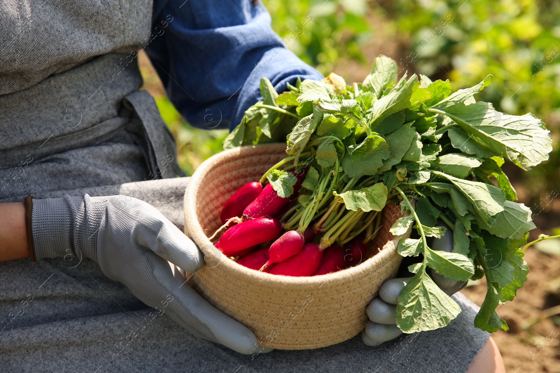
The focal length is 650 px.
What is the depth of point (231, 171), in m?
0.61
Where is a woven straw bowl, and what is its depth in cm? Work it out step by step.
Pixel: (274, 293)
Opposite edges: (188, 187), (358, 331)
Size in the image = √((358 − 188)² + (331 − 187)²) = 223 px
Actual size ≈ 17.9 cm
Distance = focal length × actual size ÷ size in the image = 650 × 17.9 ÷ 223 = 52.2 cm
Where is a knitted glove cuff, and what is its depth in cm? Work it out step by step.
Pixel: (66, 227)
Opposite edges: (32, 235), (102, 218)
Size in the image = √((102 − 32)² + (235 − 218)²) = 72 px
Actual size ≈ 6.0 cm
Distance = focal length × actual size ÷ size in the image = 650 × 6.0 ÷ 72 = 54.2 cm
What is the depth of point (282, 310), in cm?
50.3
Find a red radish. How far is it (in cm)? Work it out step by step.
Pixel: (249, 235)
Opposite edges: (219, 246), (280, 222)
Size in the image = √((280 − 219)² + (246 − 222)²) = 66 px
Actual size ≈ 5.5 cm
Distance = focal length × actual size ÷ size in the image = 650 × 5.5 ÷ 66 = 54.2 cm
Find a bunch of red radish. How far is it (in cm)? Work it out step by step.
Pixel: (271, 239)
Opposite edges: (222, 210), (356, 264)
Size in the image = √((356 − 222)² + (264 − 210)²) = 144 px
Actual size ≈ 12.5 cm
Distance = focal length × actual size ÷ size in the image = 650 × 12.5 ÷ 144 = 56.4 cm
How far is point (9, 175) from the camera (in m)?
0.57
